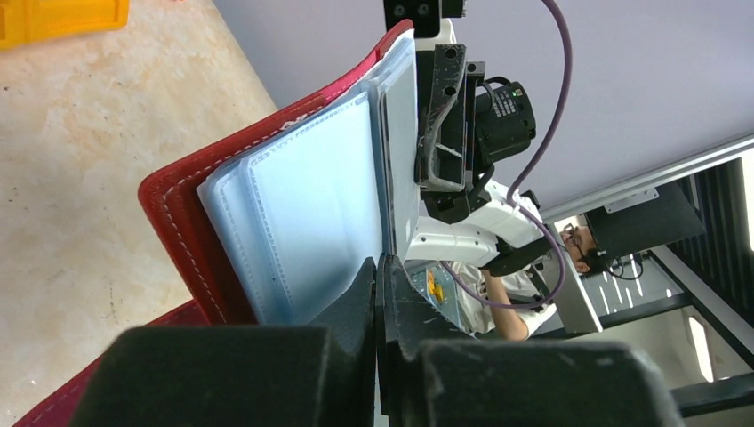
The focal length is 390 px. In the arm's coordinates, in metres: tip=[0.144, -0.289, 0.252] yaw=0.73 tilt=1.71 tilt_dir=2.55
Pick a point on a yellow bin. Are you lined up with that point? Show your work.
Yellow bin: at (35, 20)
Where the gripper would land if lowered straight down: (6, 424)
Offset right in the image ≈ -0.179 m, ignoring height (the point only appears right of the landing spot because of the viewpoint)
Offset up in the image ≈ 0.194 m
Image right, in the arm's axes = (cos(yaw), sin(yaw)) = (cos(0.73), sin(0.73)) = (0.745, 0.667)
Image up, in the arm's axes = (-sin(yaw), cos(yaw)) = (-0.667, 0.745)
Move = offset right × image right + offset up × image up = -0.179 × (0.745, 0.667) + 0.194 × (-0.667, 0.745) = (-0.263, 0.025) m
New position = tip + move = (0.144, -0.289) + (-0.263, 0.025) = (-0.119, -0.264) m
Length of the move = √((-0.263)² + 0.025²) = 0.264 m
Lined up (within 0.02 m)? 0.264 ≥ 0.02, so no
